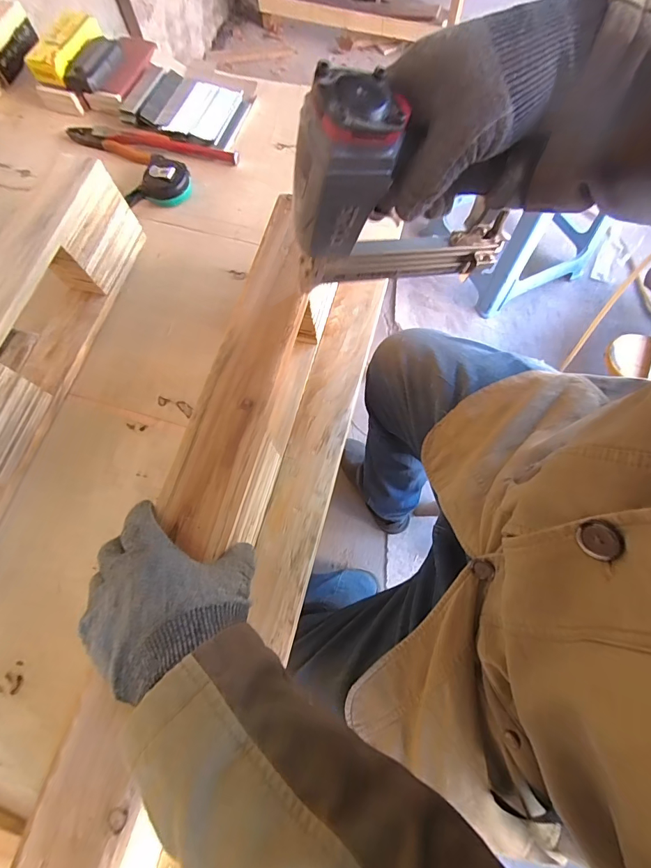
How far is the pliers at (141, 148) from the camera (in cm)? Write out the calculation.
Opposite edges: (77, 144), (236, 152)
Real span parallel to the image plane ~ 25.0 cm
Span in the image = sqrt((236 - 77)**2 + (152 - 144)**2) = 159 px
Focal length ~ 400 px
Depth = focal length * real span / span in the image = 400 * 25.0 / 159 = 62.9 cm
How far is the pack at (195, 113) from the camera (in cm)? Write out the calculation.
Opposite edges: (130, 94), (244, 121)
Real span parallel to the image plane ~ 18.7 cm
Span in the image = sqrt((244 - 130)**2 + (121 - 94)**2) = 117 px
Depth = focal length * real span / span in the image = 400 * 18.7 / 117 = 63.9 cm
